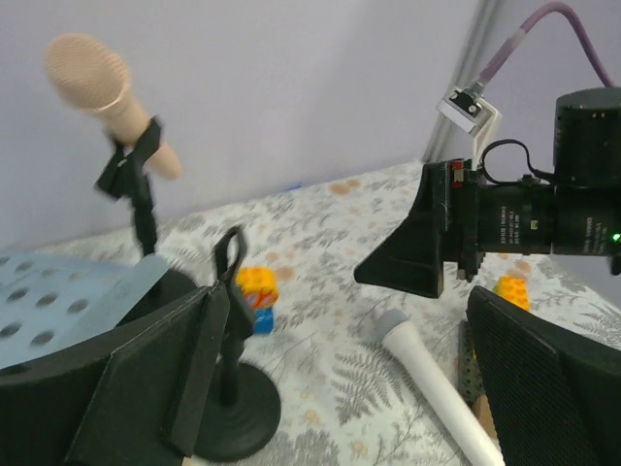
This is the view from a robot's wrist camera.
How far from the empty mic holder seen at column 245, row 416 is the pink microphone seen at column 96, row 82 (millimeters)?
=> I get 325 millimeters.
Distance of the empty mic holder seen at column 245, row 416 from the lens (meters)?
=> About 0.42 meters.
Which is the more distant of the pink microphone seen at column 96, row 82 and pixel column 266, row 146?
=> That's pixel column 266, row 146.
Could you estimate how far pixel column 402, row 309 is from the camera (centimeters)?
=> The camera is 59 centimeters from pixel column 402, row 309.
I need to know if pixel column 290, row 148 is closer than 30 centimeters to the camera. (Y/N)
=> N
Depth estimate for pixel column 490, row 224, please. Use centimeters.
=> The depth is 31 centimeters.
